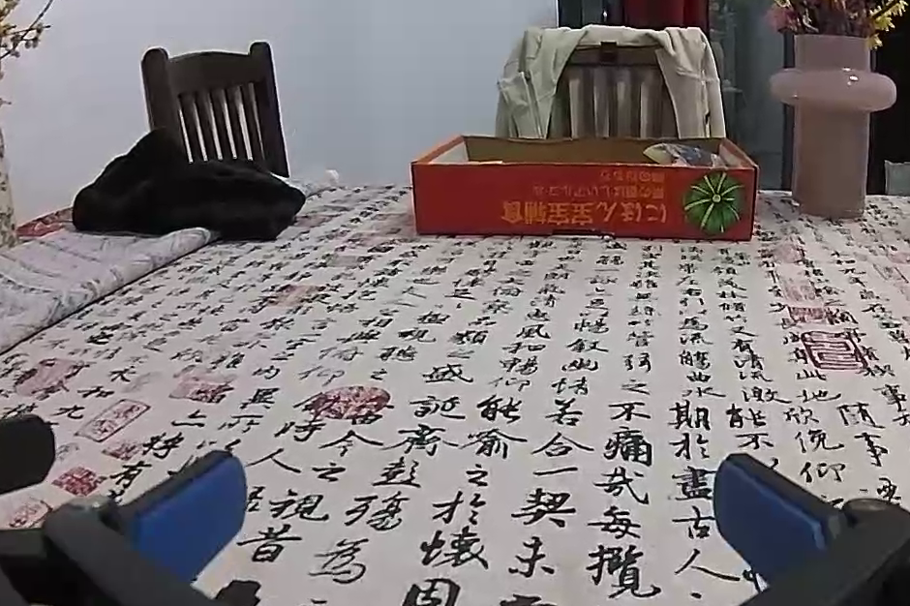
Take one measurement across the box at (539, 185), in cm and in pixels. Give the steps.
True size ≈ 32.4 cm
Opposite edges: (412, 183), (755, 189)
Apparent size = √((755 − 412)² + (189 − 183)²) = 343 px
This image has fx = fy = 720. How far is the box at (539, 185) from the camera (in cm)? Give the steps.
Distance from the camera = focal length × true size ÷ apparent size = 720 × 32.4 ÷ 343 = 68.0 cm
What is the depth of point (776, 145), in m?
2.191
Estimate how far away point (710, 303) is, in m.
0.494
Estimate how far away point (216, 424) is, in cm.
35.0
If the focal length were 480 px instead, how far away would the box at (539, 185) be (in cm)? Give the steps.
Distance from the camera = focal length × true size ÷ apparent size = 480 × 32.4 ÷ 343 = 45.3 cm
